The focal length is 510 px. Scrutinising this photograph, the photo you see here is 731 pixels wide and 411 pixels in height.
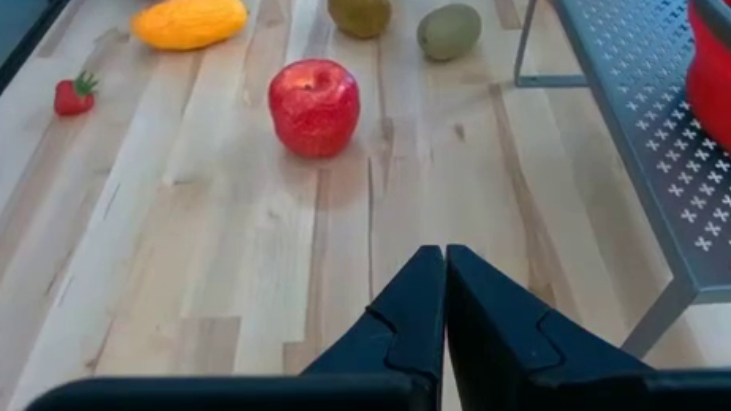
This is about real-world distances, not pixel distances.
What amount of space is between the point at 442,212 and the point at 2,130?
40.8cm

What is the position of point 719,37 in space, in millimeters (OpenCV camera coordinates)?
(148, -71, 201)

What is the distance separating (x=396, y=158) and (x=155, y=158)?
0.21 metres

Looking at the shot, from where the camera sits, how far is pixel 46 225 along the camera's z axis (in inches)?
16.54

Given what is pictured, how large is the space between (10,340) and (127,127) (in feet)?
0.68

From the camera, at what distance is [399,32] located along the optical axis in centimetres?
56.8

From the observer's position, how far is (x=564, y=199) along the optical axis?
0.41 m

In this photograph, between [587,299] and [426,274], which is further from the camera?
[587,299]

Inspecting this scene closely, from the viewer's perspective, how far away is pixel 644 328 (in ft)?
0.85

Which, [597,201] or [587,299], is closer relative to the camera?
[587,299]

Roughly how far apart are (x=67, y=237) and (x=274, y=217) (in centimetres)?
15.7

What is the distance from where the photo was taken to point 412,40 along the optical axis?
22.00 inches

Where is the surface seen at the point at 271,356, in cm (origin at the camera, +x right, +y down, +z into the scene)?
(-6.0, 9.7, 34.3)

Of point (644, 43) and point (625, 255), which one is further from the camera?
point (625, 255)

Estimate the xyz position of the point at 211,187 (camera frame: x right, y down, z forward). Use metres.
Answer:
(-0.126, -0.015, 0.436)

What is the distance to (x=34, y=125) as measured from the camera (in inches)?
19.43

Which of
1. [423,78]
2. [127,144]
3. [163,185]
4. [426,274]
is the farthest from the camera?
[423,78]

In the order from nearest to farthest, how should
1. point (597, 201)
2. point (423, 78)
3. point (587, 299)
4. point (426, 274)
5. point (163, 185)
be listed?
point (426, 274)
point (587, 299)
point (597, 201)
point (163, 185)
point (423, 78)

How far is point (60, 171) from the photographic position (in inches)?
17.93

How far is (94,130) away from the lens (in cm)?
48.7

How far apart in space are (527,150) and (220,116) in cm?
28.4

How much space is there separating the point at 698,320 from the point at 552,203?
13.2 centimetres

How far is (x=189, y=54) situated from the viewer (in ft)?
1.82
